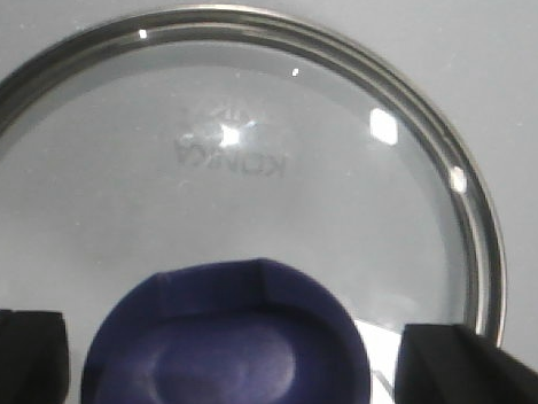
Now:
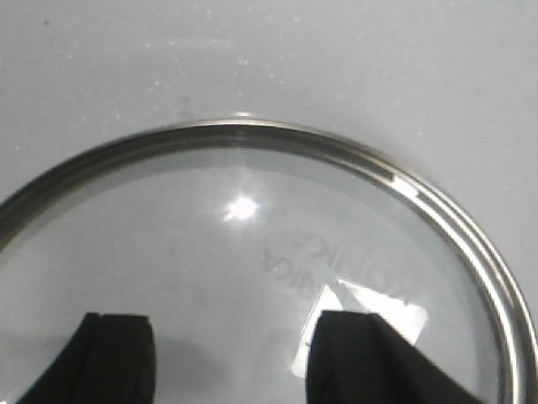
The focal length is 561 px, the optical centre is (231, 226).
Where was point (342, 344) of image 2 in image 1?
on the gripper
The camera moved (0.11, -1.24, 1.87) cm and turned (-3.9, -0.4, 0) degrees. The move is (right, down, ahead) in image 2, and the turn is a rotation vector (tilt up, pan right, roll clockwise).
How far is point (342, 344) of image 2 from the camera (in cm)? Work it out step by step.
Same point in image 1: it moves with the camera, so can't triangulate
Depth ≈ 10.1 cm
